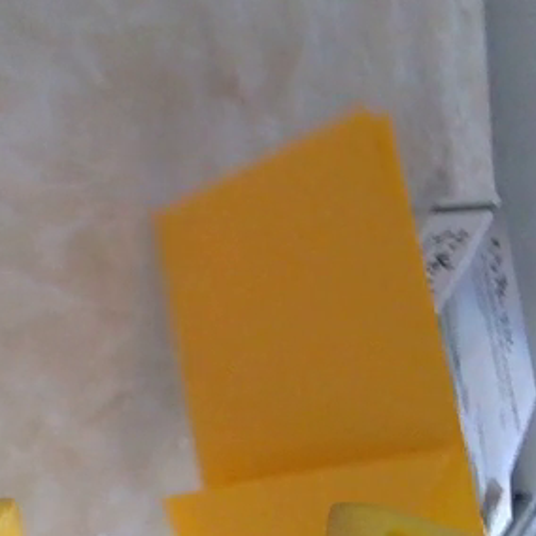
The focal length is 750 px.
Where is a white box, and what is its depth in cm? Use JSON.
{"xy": [465, 242], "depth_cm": 46.1}
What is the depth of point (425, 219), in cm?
50.0
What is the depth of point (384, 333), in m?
0.234
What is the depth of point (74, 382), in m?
0.251
